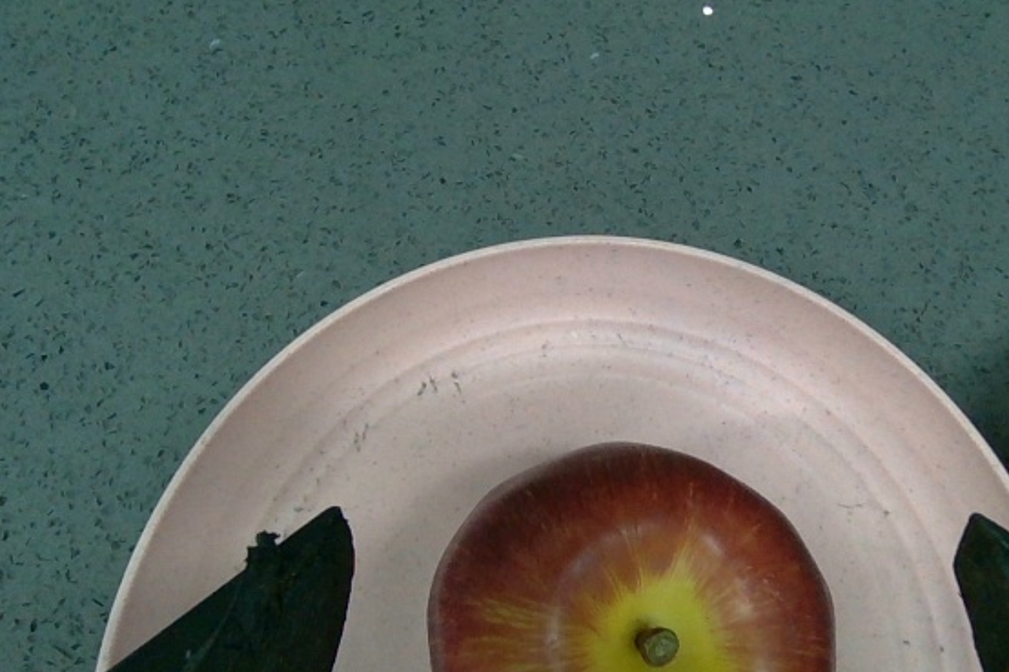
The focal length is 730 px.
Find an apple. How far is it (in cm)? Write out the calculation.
Position in the image: (632, 614)
Opposite edges: (428, 637), (833, 637)
Size in pixels = 833 - 428 = 405 px
Actual size ~ 7.1 cm
Depth = focal length * actual size / size in pixels = 730 * 7.1 / 405 = 12.8 cm
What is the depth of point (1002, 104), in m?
0.280
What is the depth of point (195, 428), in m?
0.208
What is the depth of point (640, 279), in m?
0.206
